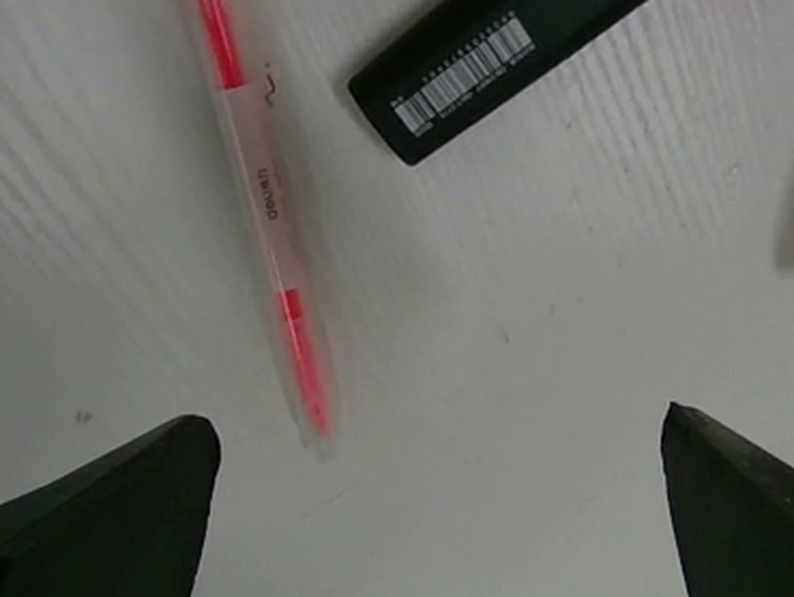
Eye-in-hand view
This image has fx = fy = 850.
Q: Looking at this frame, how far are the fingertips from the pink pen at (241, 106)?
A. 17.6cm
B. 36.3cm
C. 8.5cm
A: C
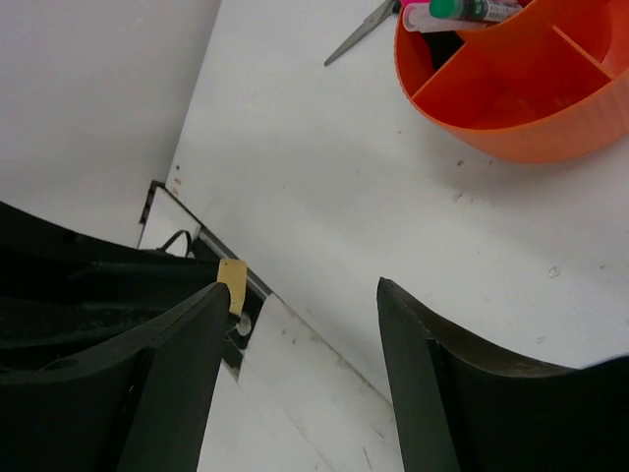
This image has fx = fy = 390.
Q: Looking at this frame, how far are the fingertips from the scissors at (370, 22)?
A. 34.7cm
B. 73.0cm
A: A
